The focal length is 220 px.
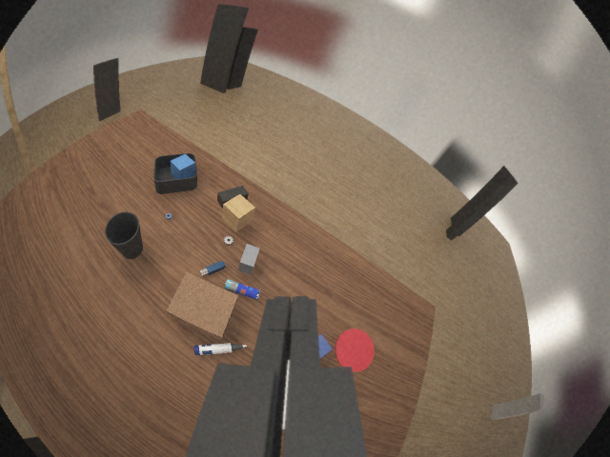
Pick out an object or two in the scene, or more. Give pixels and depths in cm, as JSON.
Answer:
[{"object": "plug", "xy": [213, 268], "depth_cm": 41.1}, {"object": "box", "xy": [202, 306], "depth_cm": 33.1}, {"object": "battery", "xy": [242, 289], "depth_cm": 40.3}, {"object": "block", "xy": [248, 259], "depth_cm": 42.7}, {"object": "coaster", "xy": [355, 349], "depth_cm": 42.1}, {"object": "marker", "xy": [216, 348], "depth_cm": 32.0}]

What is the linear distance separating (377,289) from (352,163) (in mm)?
2293

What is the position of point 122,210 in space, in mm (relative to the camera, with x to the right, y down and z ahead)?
(-445, -43, 403)

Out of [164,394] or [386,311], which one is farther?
[386,311]

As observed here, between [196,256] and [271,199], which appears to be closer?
[196,256]

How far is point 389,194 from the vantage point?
8.136 ft

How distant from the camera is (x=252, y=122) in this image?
2.371m

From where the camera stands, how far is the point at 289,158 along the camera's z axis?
7.085 ft

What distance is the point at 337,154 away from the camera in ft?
8.483

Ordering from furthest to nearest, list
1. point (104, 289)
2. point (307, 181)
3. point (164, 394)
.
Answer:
point (307, 181), point (104, 289), point (164, 394)

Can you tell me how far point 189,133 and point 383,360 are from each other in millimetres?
2353

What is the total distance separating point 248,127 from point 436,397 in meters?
3.214

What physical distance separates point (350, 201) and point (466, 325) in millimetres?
1827

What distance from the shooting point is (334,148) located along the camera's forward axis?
2.661 meters

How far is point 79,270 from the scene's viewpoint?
0.282m

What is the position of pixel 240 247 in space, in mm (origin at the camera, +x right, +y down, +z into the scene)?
(-145, 42, 480)

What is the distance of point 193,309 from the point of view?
321 millimetres

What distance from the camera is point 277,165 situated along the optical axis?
2026 millimetres
